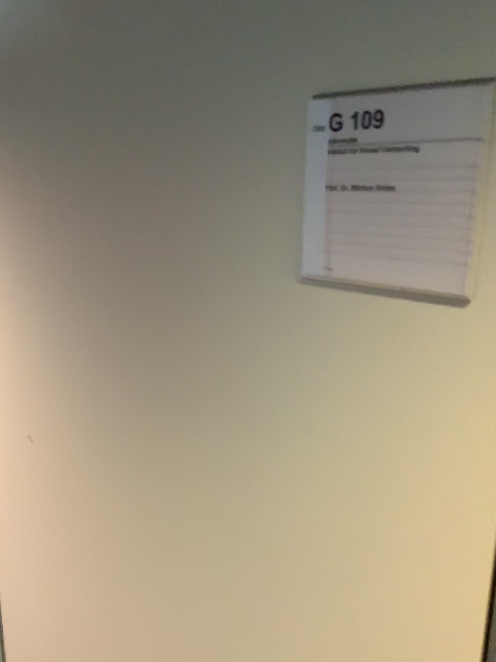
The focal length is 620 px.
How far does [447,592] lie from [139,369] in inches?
23.2

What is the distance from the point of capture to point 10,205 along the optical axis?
128cm

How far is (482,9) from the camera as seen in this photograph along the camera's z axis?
59cm

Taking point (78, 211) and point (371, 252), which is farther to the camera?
point (78, 211)

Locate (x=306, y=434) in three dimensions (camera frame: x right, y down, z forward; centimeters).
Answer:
(8, 14, 83)

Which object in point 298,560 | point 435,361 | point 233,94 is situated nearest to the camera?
point 435,361

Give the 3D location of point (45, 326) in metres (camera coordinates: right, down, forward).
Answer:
(-0.41, -0.01, 1.26)

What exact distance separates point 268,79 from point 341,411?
0.42m

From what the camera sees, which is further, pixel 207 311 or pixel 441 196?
pixel 207 311

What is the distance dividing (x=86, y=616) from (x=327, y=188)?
1.09 meters

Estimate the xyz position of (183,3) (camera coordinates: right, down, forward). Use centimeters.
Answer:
(-9, -45, 85)

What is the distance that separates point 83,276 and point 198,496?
448mm

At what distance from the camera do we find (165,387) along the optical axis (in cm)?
102

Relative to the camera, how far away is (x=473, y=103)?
606 mm

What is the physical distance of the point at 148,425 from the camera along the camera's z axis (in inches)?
42.1

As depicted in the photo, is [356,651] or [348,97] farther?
[356,651]

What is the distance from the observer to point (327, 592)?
33.4 inches

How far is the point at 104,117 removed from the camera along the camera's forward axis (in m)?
1.01

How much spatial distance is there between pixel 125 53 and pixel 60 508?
93 cm

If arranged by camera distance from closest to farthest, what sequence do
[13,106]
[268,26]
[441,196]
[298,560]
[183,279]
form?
[441,196] < [268,26] < [298,560] < [183,279] < [13,106]

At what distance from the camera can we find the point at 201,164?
88cm

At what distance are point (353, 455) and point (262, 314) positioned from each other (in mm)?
222

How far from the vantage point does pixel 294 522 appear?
2.85ft
